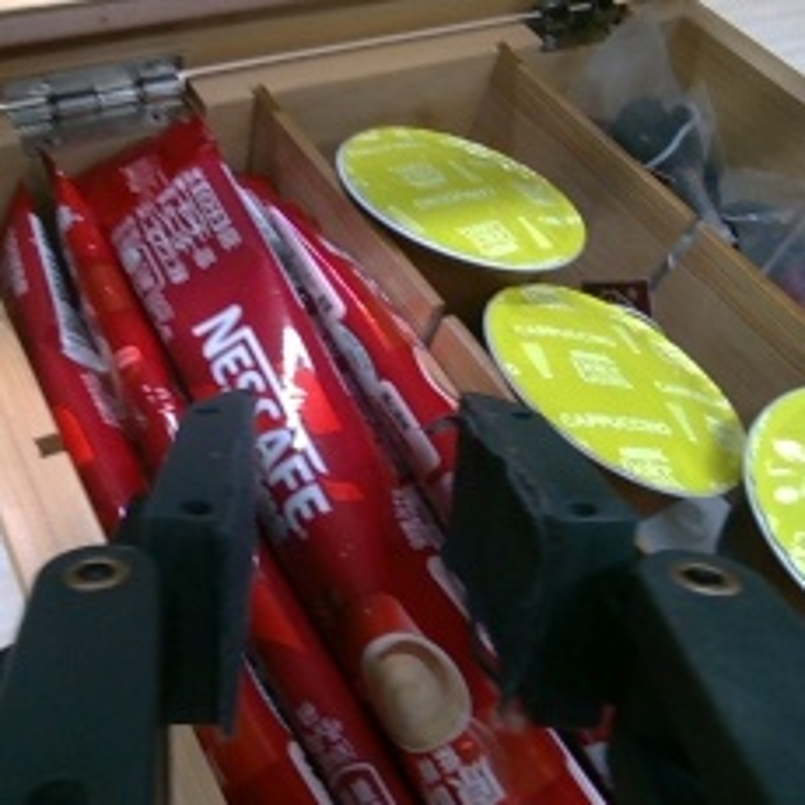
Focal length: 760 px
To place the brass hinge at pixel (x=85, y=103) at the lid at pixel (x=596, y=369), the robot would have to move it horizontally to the right in the image.
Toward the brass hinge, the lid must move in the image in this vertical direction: up.
